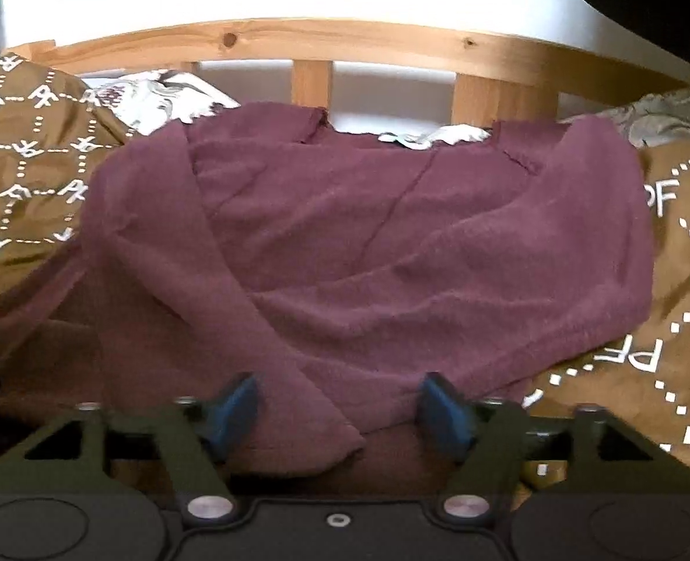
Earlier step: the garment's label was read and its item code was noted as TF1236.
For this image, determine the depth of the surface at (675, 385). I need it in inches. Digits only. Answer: 5.9
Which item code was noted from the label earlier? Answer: The item code noted earlier was TF1236.
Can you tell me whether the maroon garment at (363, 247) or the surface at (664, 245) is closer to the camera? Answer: surface at (664, 245)
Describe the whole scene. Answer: A maroon garment lies spread out with one part folded across it, on bedding with a brown and white pattern. A curved wooden headboard stands behind it against a pale wall. The dark gripper with two blue-tipped fingers is in the foreground.
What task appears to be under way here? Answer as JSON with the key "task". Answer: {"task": "folding a garment"}
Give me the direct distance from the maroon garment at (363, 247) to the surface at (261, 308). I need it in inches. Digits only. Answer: 3.0
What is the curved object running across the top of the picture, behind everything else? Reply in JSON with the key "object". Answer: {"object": "wooden headboard"}
